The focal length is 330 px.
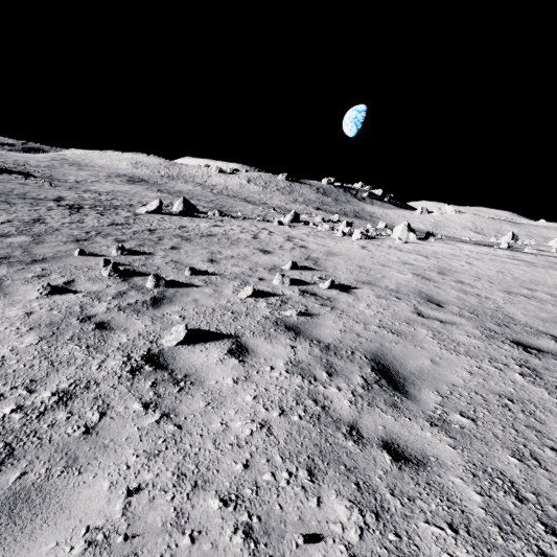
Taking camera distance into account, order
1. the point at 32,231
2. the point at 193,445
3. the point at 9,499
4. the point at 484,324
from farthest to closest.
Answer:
the point at 32,231, the point at 484,324, the point at 193,445, the point at 9,499

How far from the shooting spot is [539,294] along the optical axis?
29.4 ft

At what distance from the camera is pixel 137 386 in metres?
3.47

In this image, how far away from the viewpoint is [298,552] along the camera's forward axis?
1.98m

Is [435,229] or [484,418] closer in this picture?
[484,418]

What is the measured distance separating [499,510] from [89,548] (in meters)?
2.74

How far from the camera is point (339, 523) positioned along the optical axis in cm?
218

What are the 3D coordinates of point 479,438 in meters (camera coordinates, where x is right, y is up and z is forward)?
(1.93, -1.54, 3.14)

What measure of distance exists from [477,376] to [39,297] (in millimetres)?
6848

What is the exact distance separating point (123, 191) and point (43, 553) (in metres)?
46.5

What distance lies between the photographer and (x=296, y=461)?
266cm

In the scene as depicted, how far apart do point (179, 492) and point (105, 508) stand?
0.45 meters

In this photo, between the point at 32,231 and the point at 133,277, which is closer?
the point at 133,277

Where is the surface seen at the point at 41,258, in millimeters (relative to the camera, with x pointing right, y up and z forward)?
(-5778, 475, 8336)

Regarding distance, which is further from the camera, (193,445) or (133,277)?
(133,277)

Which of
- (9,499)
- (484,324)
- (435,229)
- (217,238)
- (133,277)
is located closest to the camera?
(9,499)

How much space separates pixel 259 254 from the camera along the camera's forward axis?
1178cm

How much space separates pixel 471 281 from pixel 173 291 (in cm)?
851

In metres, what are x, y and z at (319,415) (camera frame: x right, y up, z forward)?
(0.40, -1.35, 3.25)

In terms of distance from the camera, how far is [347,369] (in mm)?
4191

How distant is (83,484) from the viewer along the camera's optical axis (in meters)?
2.30

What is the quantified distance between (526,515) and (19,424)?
4.00m

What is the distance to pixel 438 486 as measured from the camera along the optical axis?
8.35 feet
